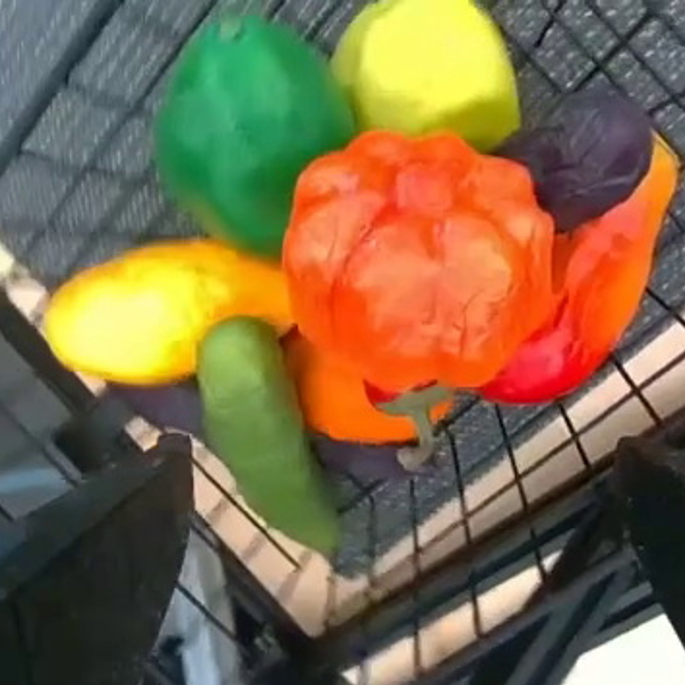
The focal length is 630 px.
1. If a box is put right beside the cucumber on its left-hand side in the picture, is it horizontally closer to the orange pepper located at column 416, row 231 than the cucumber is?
No
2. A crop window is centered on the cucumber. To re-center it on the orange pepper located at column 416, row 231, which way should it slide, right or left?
Right
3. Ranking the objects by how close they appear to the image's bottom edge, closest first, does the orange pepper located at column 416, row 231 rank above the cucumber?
No
